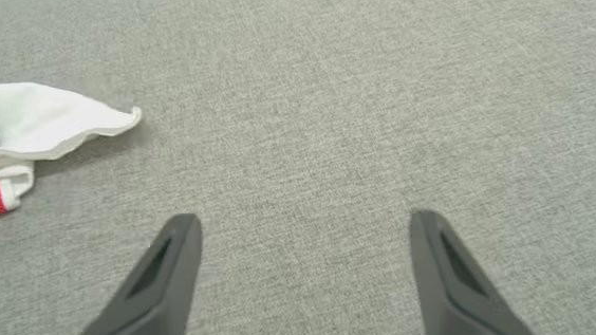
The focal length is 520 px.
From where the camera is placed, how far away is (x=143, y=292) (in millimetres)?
85

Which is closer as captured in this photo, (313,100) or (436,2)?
(313,100)

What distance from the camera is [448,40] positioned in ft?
0.851

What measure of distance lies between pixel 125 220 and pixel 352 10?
0.562 ft

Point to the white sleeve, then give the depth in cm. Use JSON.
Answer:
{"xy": [42, 118], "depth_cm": 21.0}

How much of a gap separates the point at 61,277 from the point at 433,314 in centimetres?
13.8

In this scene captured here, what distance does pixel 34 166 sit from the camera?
0.214 meters

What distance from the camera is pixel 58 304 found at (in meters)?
0.169

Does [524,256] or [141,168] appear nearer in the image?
[524,256]

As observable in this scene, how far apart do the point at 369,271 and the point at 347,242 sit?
0.013 meters

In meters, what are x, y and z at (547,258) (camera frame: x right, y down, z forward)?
(0.081, 0.030, 0.171)

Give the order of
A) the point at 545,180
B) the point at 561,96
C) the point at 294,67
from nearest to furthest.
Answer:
the point at 545,180 < the point at 561,96 < the point at 294,67

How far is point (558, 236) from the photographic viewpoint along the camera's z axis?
0.176m

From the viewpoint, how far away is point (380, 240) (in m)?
0.179

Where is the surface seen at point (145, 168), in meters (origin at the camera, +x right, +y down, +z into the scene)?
(-0.061, 0.001, 0.209)

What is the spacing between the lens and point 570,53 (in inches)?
9.73

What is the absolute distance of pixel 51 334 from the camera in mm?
162

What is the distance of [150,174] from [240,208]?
0.042 meters
